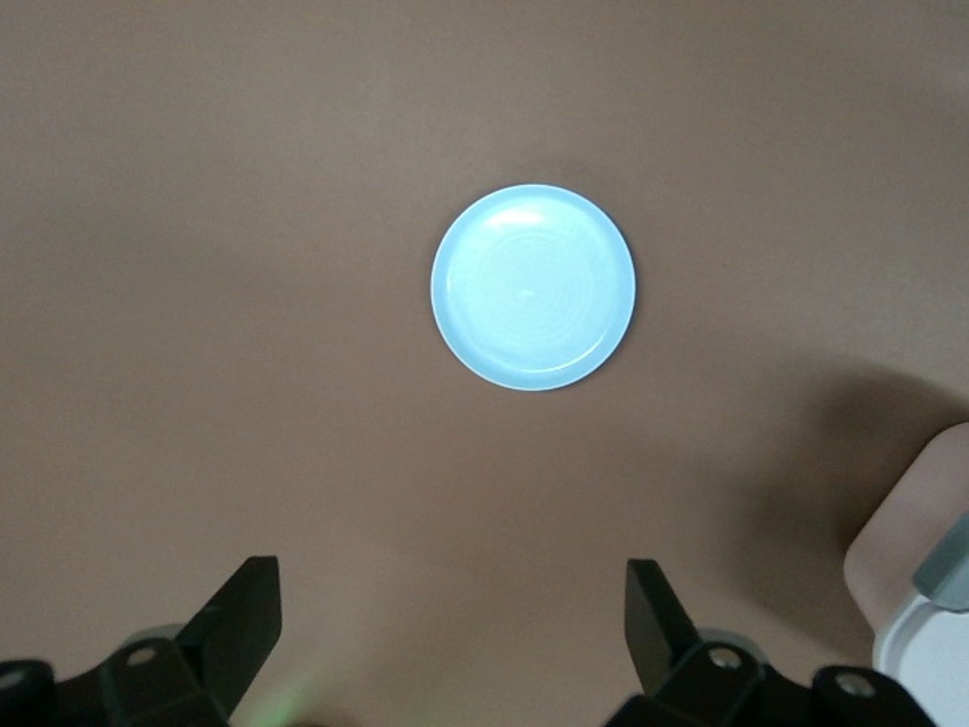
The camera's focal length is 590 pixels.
How far vertically does the light blue plate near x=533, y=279 sit from the gripper's forward line, in the gripper's own frame, in cm?
up 11.2
What advance is still needed to bring the fingertips level with the light blue plate, in cm?
38.7
For alignment with the light blue plate, what lateral step should the arm take, in cm?
right 5.0
